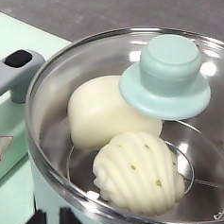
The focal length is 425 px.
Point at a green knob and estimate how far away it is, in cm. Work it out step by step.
Location: (167, 78)
Endpoints: (152, 39), (173, 119)
Size in the image = sqrt((173 - 152)^2 + (119 - 39)^2) = 83 px
Real size ≈ 4.2 cm
Depth = focal length * real size / size in the image = 425 * 4.2 / 83 = 21.5 cm
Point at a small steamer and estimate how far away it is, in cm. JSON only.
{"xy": [167, 170], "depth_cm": 24.8}
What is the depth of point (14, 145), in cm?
31.5
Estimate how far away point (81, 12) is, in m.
0.580
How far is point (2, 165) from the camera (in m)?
0.311
